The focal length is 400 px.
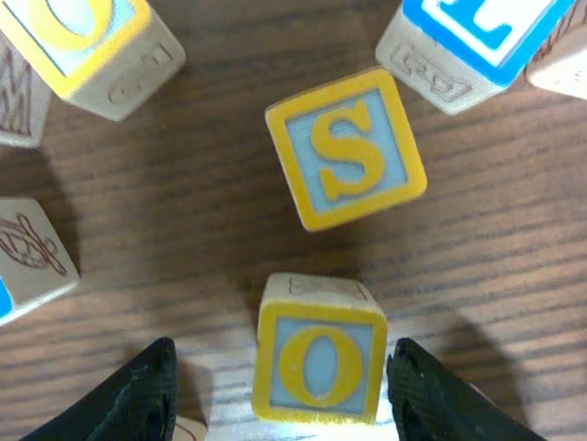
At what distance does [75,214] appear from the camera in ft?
0.40

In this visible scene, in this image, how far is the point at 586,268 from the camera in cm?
12.2

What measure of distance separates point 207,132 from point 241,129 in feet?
0.03

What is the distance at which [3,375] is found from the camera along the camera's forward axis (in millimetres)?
124

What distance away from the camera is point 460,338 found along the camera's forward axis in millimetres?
123

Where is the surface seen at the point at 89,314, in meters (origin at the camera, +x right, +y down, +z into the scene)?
(-0.064, 0.029, 0.123)

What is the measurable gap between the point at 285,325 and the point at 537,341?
8.4cm

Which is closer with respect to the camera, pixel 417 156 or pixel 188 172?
pixel 417 156

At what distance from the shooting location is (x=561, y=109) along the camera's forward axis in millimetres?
119

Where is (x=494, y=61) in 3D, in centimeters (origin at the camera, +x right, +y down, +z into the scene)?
(4.4, -3.5, 8.9)

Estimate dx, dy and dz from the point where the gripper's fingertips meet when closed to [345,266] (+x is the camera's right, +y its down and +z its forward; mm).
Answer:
(20, -20, 27)

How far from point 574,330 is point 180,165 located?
130 millimetres

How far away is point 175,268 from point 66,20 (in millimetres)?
71

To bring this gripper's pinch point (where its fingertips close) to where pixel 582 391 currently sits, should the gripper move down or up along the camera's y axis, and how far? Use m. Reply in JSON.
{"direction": "down", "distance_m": 0.019}

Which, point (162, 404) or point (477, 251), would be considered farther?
point (477, 251)

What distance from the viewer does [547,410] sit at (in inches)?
4.91

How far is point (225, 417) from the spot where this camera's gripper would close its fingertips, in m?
0.04

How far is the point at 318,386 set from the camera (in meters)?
0.09

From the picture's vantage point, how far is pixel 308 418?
93 mm

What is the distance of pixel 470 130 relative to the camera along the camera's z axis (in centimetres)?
11.9

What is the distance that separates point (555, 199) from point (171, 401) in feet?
0.40

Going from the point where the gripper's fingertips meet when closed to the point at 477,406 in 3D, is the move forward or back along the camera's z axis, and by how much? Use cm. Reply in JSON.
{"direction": "back", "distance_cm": 3.1}

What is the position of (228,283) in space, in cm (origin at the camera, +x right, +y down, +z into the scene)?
(-2.0, 1.9, 12.2)

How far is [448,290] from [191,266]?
0.08 metres
